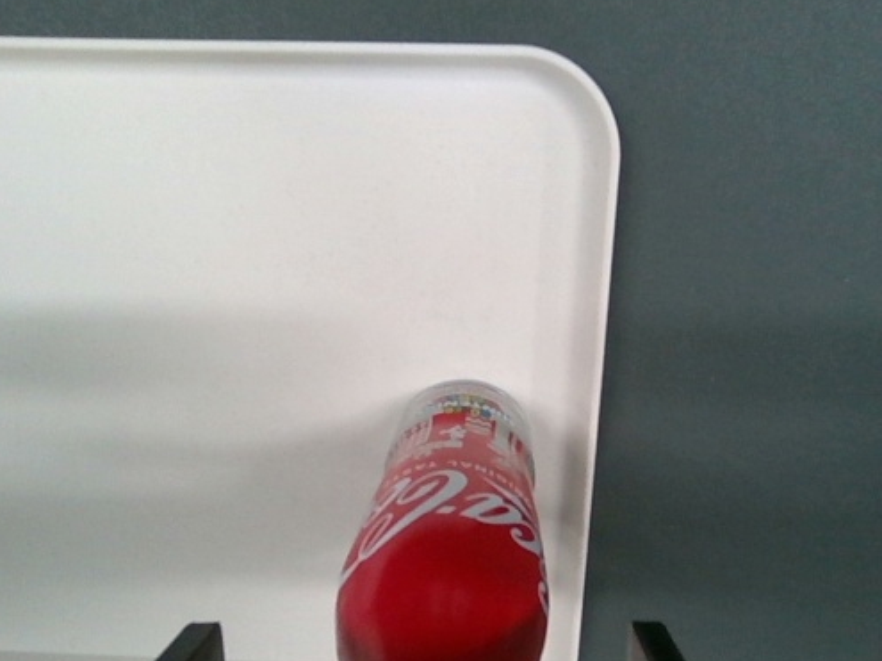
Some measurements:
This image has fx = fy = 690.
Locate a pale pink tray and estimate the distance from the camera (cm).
x=152, y=328, 26.0 cm

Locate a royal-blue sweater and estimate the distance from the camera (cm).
I can't spot any royal-blue sweater.

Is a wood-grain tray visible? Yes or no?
No.

